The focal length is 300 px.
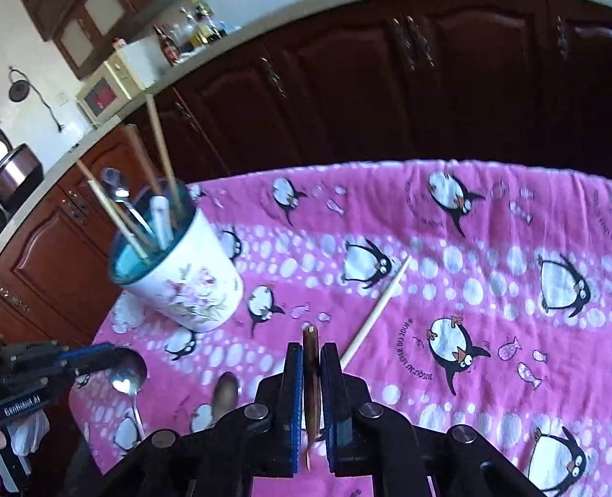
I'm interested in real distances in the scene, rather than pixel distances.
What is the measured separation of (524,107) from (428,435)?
2.923ft

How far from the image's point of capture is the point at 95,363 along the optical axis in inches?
7.17

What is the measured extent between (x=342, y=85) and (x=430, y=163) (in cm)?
62.8

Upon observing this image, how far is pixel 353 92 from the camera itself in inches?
30.54

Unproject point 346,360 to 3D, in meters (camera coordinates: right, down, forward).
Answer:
(0.033, 0.089, 0.226)

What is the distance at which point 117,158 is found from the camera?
1082mm

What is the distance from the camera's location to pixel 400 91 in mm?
724

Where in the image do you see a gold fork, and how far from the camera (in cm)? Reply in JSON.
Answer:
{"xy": [311, 388], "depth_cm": 11.0}

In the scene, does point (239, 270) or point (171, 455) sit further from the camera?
point (239, 270)

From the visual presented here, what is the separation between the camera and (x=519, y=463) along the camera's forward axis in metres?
0.12

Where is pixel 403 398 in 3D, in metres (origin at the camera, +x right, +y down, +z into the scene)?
(0.071, 0.107, 0.187)

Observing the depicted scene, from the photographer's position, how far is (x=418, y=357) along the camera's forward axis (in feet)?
0.68

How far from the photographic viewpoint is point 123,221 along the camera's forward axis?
0.993 feet

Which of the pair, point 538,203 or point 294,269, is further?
point 294,269

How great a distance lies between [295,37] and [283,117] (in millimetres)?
286

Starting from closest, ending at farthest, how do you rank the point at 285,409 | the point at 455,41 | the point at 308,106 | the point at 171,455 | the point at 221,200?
the point at 171,455
the point at 285,409
the point at 221,200
the point at 455,41
the point at 308,106

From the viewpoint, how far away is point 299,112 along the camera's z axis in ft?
2.88

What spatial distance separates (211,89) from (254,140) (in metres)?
0.25
